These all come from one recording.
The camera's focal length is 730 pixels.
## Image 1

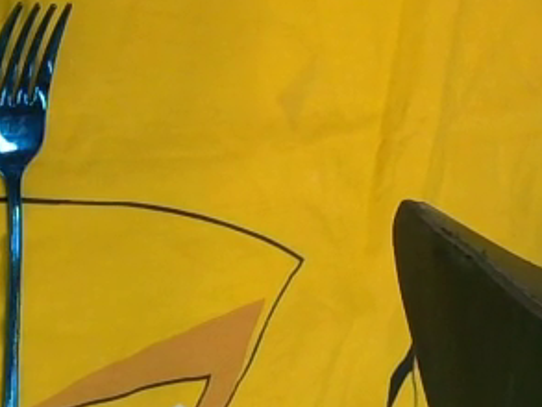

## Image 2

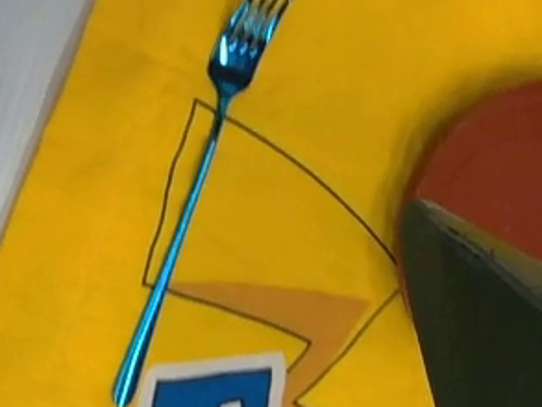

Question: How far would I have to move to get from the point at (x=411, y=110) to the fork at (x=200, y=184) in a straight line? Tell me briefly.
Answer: I get 12.4 centimetres.

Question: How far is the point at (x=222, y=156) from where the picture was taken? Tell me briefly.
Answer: 34.2 centimetres from the camera.

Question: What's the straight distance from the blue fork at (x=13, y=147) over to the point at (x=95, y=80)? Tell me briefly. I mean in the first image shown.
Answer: approx 3.5 centimetres

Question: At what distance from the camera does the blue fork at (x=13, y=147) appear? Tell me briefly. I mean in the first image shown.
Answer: Estimated at 21.6 centimetres.

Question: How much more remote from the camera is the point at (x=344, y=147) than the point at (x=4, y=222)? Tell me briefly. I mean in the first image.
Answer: 11.3 centimetres.

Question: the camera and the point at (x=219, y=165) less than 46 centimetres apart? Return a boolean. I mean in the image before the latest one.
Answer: true

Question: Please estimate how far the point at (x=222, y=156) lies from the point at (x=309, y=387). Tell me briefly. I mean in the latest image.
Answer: roughly 14.3 centimetres

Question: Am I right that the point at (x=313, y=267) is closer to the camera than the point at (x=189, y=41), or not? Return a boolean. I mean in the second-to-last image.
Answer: false

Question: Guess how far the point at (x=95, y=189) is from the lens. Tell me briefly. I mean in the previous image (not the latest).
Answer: Somewhere near 24.6 centimetres.

